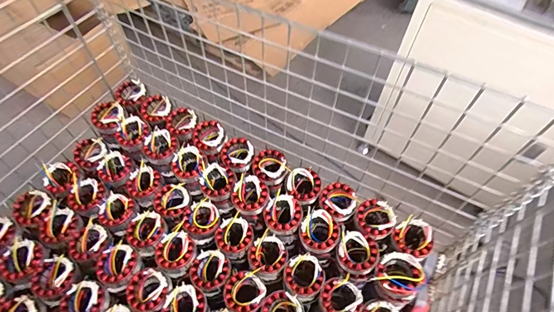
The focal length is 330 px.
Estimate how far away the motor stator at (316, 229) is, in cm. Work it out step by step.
Endpoints: (319, 209), (319, 254)
True size ≈ 10.1 cm
Size in the image = 254 - 209 = 45 px
Distance = focal length · true size / size in the image = 330 · 10.1 / 45 = 74.1 cm
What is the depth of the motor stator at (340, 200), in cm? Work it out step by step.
Endpoints: (324, 187), (353, 213)
True size ≈ 9.2 cm
Size in the image = √((353 - 324)² + (213 - 187)²) = 39 px
Distance = focal length · true size / size in the image = 330 · 9.2 / 39 = 77.8 cm
